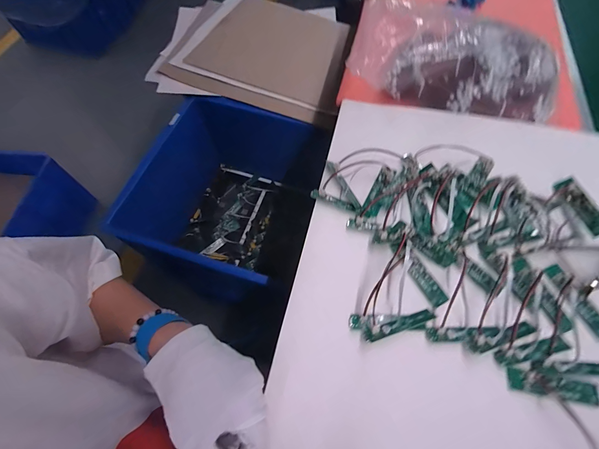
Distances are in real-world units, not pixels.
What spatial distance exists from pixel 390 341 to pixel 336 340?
0.061 metres

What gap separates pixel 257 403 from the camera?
0.228m

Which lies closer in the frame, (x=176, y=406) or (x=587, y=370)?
(x=176, y=406)

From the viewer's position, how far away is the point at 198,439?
21.6 centimetres

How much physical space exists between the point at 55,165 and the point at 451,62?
4.346 feet

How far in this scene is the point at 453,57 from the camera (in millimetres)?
394

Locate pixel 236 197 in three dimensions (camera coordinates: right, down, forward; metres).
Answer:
(-0.198, -0.085, 0.900)

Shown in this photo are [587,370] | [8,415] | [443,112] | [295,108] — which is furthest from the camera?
[295,108]

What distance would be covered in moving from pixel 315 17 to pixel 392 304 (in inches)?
37.15

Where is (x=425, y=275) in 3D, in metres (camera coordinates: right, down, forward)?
(0.151, 0.061, 0.342)

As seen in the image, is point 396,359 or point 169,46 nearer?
point 396,359

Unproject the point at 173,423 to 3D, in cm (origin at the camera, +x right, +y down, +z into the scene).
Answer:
(-9.6, 15.3, 21.9)

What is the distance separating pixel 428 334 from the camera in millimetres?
314

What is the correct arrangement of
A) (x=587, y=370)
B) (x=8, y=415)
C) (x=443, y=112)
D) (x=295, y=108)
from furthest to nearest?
1. (x=295, y=108)
2. (x=443, y=112)
3. (x=587, y=370)
4. (x=8, y=415)

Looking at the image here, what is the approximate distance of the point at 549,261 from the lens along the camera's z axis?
35.4 centimetres

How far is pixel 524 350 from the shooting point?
12.01 inches

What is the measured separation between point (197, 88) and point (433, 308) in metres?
0.735

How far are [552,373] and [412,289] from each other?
0.154 m

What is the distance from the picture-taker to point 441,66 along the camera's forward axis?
1.341 ft

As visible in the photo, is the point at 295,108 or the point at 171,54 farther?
the point at 171,54

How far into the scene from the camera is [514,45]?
0.411 meters

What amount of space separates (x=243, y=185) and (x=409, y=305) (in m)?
0.688

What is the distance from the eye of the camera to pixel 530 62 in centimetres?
40.6
